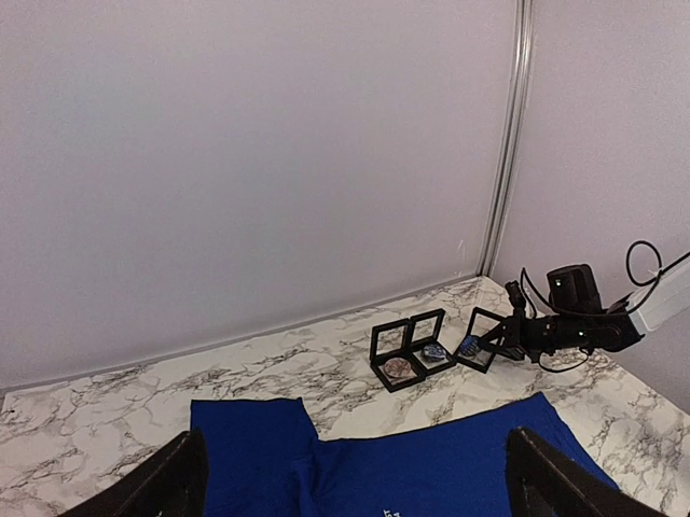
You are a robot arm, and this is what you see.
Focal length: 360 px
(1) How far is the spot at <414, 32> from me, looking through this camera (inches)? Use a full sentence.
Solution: The z-distance from the camera to the spot at <414, 32> is 22 inches.
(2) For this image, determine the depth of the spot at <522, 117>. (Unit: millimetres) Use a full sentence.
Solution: The depth of the spot at <522, 117> is 761 millimetres.
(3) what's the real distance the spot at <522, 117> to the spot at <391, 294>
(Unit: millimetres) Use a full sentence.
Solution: The spot at <391, 294> lies at a distance from the spot at <522, 117> of about 532 millimetres.
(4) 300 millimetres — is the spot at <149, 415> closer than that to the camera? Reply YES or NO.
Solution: NO
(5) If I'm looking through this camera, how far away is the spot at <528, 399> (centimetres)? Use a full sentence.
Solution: In camera coordinates, the spot at <528, 399> has a depth of 53 centimetres.
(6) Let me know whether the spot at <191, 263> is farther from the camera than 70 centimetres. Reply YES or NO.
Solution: NO
